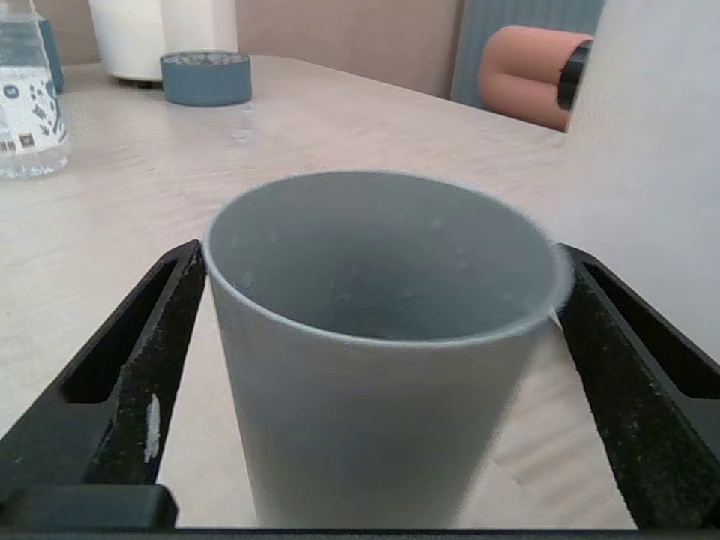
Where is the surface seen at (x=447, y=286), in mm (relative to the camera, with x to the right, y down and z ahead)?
(23, 4, 133)

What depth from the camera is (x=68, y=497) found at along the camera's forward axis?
5.9 centimetres

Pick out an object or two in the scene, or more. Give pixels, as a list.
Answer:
- cup (374, 390)

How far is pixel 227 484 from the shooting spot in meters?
0.166

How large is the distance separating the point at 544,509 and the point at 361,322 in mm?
94

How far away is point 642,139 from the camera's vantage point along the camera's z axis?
7.55 inches

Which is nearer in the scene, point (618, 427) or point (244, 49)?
point (618, 427)

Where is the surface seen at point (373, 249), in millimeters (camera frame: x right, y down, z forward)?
(4, -6, 138)

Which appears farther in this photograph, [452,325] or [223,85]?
[223,85]

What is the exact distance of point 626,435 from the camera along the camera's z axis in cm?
9.0

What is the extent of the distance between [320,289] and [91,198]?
1.036 ft

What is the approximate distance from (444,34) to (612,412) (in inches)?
57.64

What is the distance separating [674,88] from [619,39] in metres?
0.032

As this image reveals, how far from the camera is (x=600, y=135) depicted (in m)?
0.208

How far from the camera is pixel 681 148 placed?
18.1 centimetres

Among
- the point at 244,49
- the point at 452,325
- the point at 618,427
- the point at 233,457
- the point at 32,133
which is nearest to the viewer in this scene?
the point at 618,427

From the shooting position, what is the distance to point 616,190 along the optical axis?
0.671 feet

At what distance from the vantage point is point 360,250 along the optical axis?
139mm
